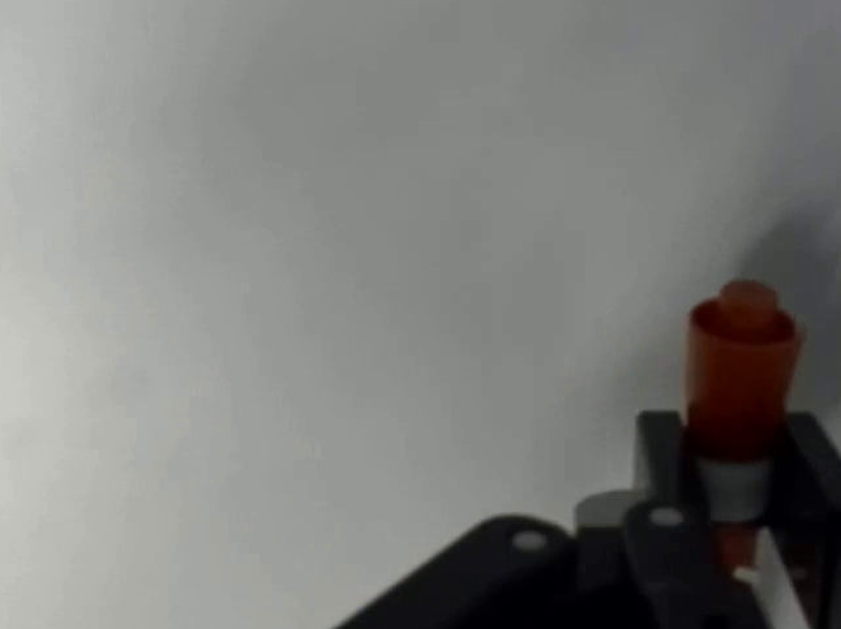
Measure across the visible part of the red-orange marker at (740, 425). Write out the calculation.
Actual span ≈ 1.6 cm
Edge pixels: (685, 420), (780, 429)
Span in pixels = sqrt((780 - 685)^2 + (429 - 420)^2) = 95 px
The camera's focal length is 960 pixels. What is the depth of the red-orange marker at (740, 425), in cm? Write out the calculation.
Distance from the camera = focal length * actual span / span in pixels = 960 * 1.6 / 95 = 16.2 cm
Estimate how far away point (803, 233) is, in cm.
19.4
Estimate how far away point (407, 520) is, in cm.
19.7
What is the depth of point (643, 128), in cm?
18.6
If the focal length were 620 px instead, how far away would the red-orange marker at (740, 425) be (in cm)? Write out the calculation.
Distance from the camera = focal length * actual span / span in pixels = 620 * 1.6 / 95 = 10.4 cm
